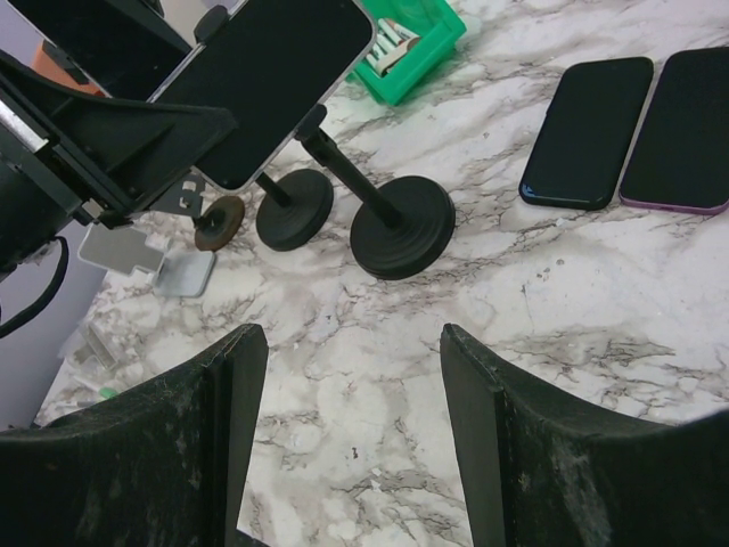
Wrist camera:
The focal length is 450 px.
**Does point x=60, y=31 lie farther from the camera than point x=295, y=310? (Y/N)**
N

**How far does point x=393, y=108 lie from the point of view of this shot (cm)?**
around 54.7 cm

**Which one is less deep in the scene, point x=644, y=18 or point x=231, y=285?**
point x=644, y=18

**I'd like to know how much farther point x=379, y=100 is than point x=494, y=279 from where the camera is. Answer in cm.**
around 18.3 cm

